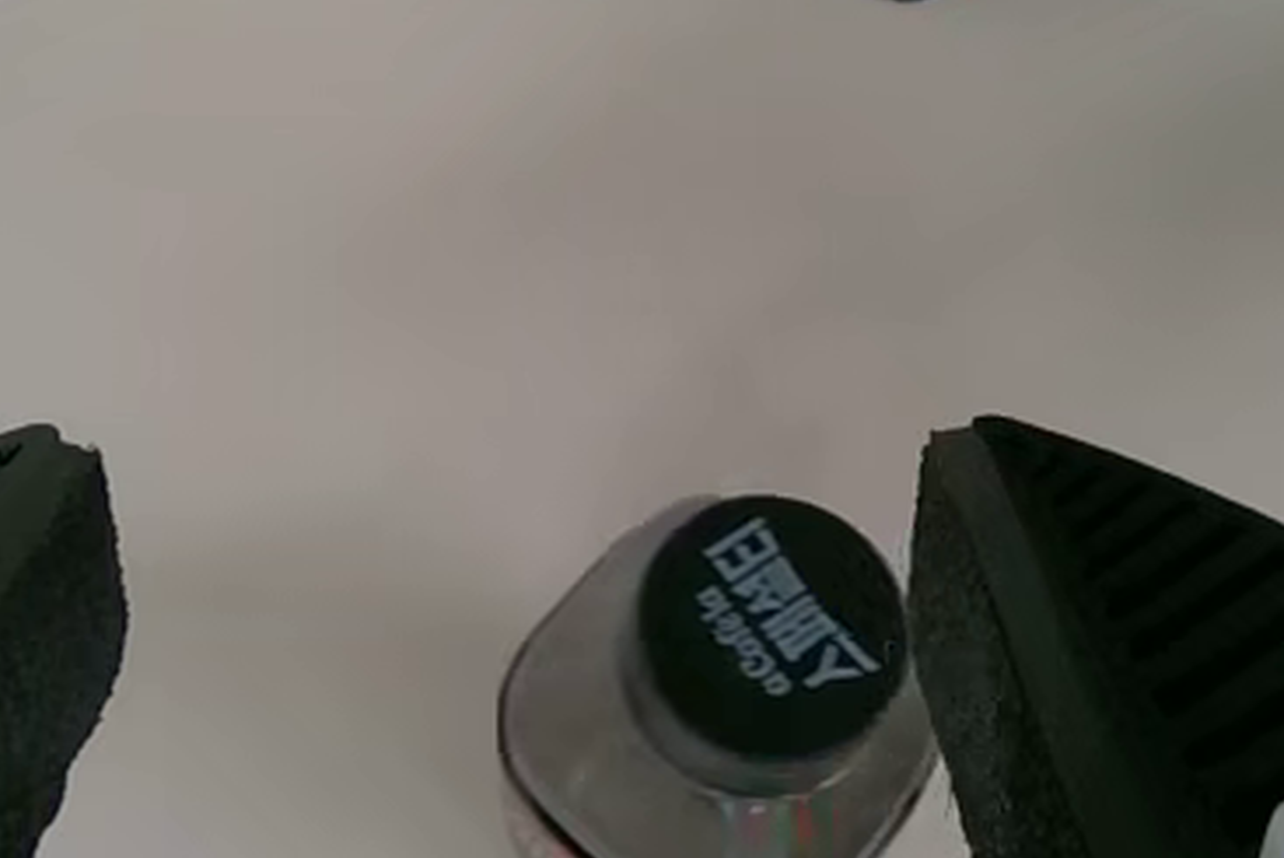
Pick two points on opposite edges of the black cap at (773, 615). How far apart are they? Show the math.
Physical size ~ 3.6 cm
Opposite edges: (773, 499), (773, 758)
Size in the image = 758 - 499 = 259 px
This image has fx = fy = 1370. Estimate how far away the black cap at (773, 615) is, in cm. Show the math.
Distance from the camera = focal length * physical size / size in the image = 1370 * 3.6 / 259 = 19.0 cm
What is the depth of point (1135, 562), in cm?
9.8
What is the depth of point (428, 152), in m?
0.42
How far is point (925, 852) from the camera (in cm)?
33.2
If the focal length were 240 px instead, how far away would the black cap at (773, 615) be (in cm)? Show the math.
Distance from the camera = focal length * physical size / size in the image = 240 * 3.6 / 259 = 3.3 cm
